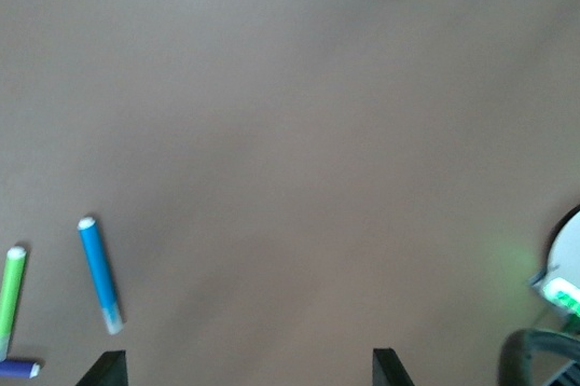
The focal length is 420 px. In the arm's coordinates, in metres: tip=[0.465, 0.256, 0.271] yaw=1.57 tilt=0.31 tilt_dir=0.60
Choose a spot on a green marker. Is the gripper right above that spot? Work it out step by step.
Green marker: at (14, 264)
Spot straight below the gripper: (213, 166)
Gap right in the image ≈ -0.195 m
Gap up in the image ≈ -0.078 m
Image right, in the arm's axes = (cos(yaw), sin(yaw)) = (cos(1.57), sin(1.57)) = (0.001, 1.000)
Image up, in the arm's axes = (-sin(yaw), cos(yaw)) = (-1.000, 0.001)
Move = gap right · image right + gap up · image up = -0.195 · (0.001, 1.000) + (-0.078) · (-1.000, 0.001) = (0.078, -0.195) m
Goal = tip + move = (0.465, 0.256) + (0.078, -0.195) = (0.543, 0.061) m
Distance to move = √(0.078² + (-0.195)²) = 0.210 m
Lined up (within 0.02 m)? 0.210 ≥ 0.02, so no
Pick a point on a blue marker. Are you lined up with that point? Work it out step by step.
Blue marker: at (88, 232)
Spot straight below the gripper: (213, 166)
Gap right in the image ≈ -0.123 m
Gap up in the image ≈ -0.052 m
Image right, in the arm's axes = (cos(yaw), sin(yaw)) = (cos(1.57), sin(1.57)) = (0.001, 1.000)
Image up, in the arm's axes = (-sin(yaw), cos(yaw)) = (-1.000, 0.001)
Move = gap right · image right + gap up · image up = -0.123 · (0.001, 1.000) + (-0.052) · (-1.000, 0.001) = (0.052, -0.123) m
Goal = tip + move = (0.465, 0.256) + (0.052, -0.123) = (0.517, 0.133) m
Distance to move = √(0.052² + (-0.123)²) = 0.134 m
Lined up (within 0.02 m)? 0.134 ≥ 0.02, so no
